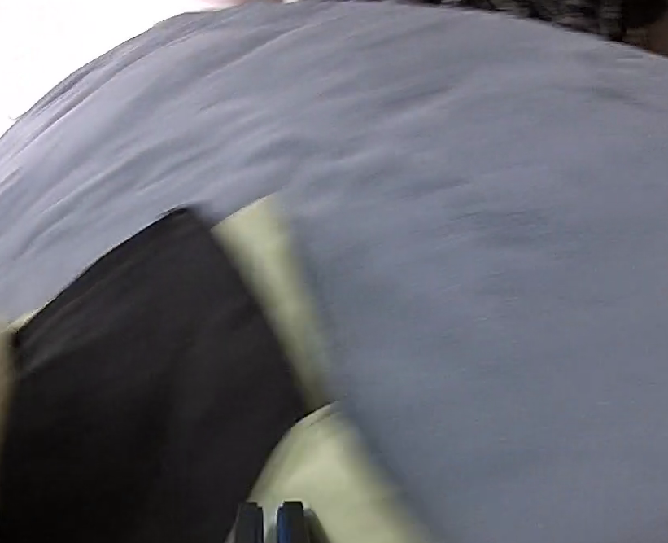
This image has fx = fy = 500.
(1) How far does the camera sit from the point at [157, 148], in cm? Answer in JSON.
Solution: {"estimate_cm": 44.0}
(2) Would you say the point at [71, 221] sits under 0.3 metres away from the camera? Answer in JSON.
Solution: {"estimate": false}
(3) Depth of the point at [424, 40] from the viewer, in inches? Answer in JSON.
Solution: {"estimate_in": 15.2}
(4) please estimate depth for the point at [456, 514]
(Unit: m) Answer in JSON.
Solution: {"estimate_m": 0.123}
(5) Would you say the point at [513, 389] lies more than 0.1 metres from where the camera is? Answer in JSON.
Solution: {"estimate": true}
